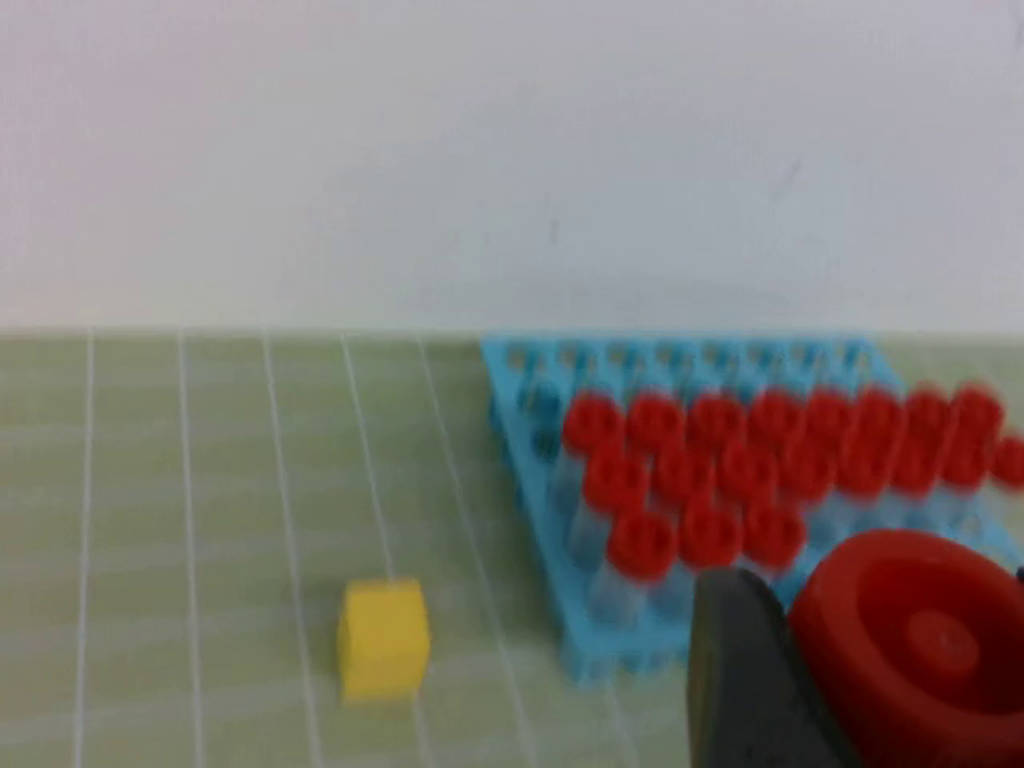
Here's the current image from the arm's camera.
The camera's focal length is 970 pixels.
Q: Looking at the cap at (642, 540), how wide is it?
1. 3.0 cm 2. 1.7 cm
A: 1. 3.0 cm
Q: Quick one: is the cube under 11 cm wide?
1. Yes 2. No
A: 1. Yes
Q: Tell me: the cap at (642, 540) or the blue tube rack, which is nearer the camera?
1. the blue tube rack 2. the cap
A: 2. the cap
